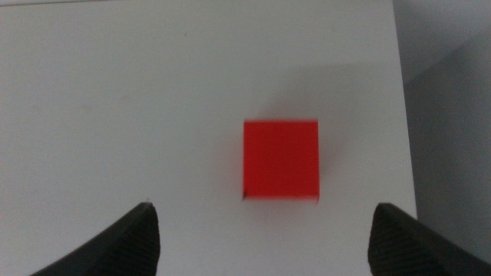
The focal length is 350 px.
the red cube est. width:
5 cm
